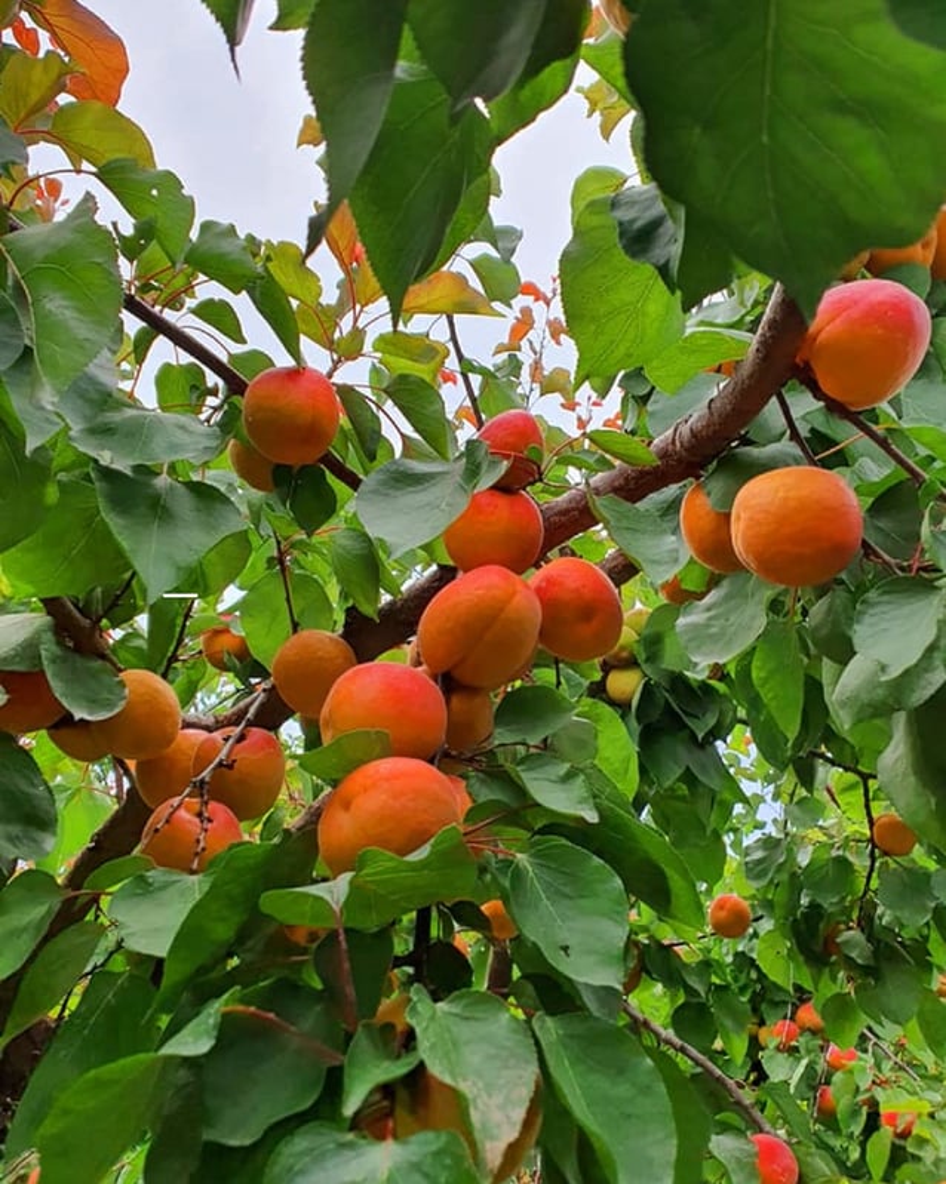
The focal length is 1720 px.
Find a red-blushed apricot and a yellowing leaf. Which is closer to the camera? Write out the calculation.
Red-blushed apricot: at (386, 811), depth ≈ 60.8 cm
Yellowing leaf: at (447, 297), depth ≈ 90.0 cm
Compare the depths: 60.8 < 90.0
Closer: red-blushed apricot
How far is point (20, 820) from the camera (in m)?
0.76
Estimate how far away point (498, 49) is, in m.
0.41
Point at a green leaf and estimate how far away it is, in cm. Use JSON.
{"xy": [613, 300], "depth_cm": 70.7}
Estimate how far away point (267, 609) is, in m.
0.92
